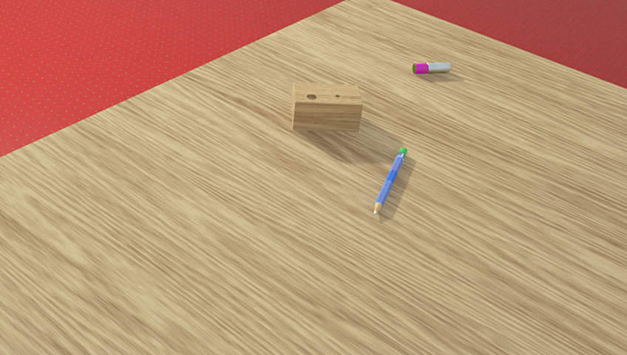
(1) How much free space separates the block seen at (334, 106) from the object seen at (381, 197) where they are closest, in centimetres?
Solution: approx. 6cm
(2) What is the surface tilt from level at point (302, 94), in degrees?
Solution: approx. 0°
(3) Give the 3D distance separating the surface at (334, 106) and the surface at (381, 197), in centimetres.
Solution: approx. 13cm
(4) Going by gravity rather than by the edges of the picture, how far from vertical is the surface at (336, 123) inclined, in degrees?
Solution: approx. 0°
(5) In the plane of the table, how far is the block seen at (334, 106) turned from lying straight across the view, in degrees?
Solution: approx. 4°
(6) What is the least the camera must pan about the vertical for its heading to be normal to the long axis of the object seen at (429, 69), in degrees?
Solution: approx. 14°
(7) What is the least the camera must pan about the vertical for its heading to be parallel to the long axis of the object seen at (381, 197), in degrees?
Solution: approx. 16°
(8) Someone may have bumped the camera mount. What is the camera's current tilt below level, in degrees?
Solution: approx. 38°
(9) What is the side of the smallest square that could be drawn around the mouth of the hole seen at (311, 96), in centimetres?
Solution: approx. 1cm
